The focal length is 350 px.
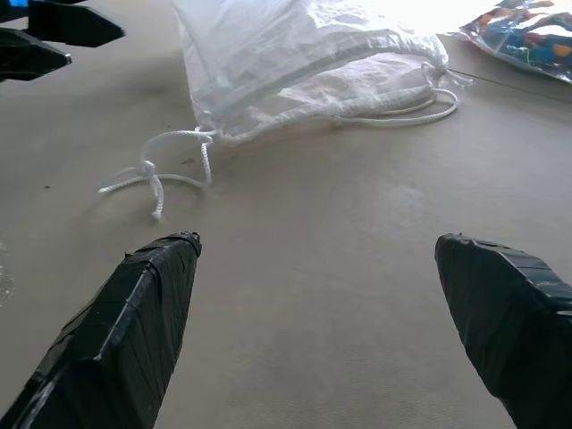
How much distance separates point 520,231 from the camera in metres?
0.169

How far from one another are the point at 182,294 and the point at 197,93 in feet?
0.582

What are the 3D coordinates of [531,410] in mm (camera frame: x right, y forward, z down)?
(46, 64, 36)

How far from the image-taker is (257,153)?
0.751 feet

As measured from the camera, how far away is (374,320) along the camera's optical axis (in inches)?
5.46

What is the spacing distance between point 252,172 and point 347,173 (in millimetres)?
57

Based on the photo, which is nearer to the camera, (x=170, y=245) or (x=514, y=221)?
(x=170, y=245)

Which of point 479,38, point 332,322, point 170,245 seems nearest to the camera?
point 170,245

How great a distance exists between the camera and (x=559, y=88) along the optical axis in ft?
0.856

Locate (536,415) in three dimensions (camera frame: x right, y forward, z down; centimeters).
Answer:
(4.6, 6.3, 3.6)

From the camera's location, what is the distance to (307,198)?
0.641 feet

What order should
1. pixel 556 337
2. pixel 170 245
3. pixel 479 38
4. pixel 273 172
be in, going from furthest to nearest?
pixel 479 38 → pixel 273 172 → pixel 170 245 → pixel 556 337

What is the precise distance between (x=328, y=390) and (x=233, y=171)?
137 mm

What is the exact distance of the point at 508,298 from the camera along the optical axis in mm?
68

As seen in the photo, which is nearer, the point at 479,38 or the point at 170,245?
the point at 170,245

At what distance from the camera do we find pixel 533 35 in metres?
0.268

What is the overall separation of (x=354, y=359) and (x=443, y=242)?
59mm

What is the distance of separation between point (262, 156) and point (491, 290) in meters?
0.171

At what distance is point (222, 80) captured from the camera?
0.232 meters

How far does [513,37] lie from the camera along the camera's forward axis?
0.276m

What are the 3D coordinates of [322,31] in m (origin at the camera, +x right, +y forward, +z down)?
(0.026, 0.225, -0.117)

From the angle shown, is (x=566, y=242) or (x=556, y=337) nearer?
(x=556, y=337)
